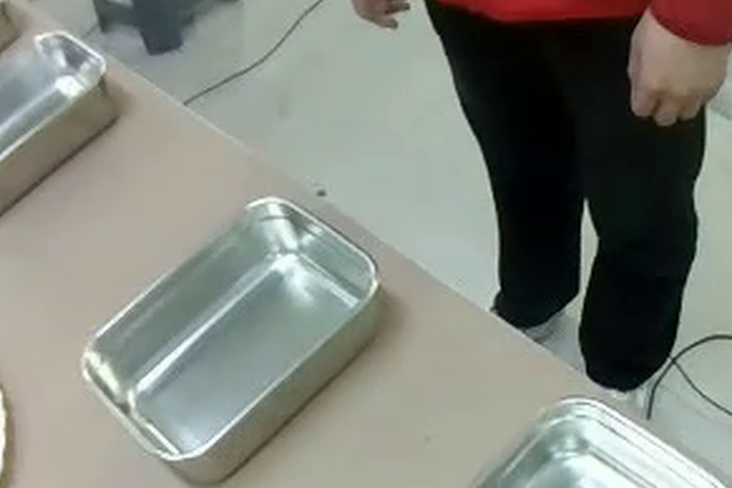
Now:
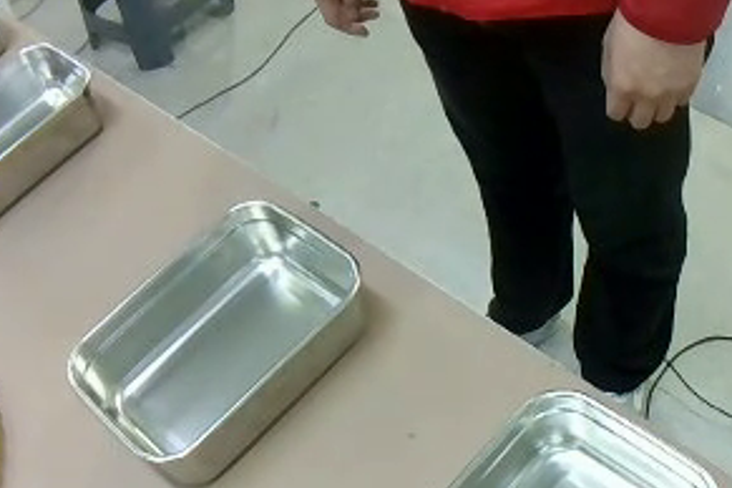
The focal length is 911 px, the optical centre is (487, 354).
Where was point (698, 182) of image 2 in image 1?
[708, 180]
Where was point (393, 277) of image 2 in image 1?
[407, 276]
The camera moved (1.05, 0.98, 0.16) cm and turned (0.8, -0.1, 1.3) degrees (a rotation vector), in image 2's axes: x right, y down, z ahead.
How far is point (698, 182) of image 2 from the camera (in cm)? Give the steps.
Same point in image 1: (708, 180)
Lens distortion: small
Without the rotation = (708, 180) rotated by (-0.8, 0.1, -1.3) degrees = (705, 188)
Shift in x = 705 − 698 = 7 px, too small to triangulate
Depth by eye ≈ 182.5 cm
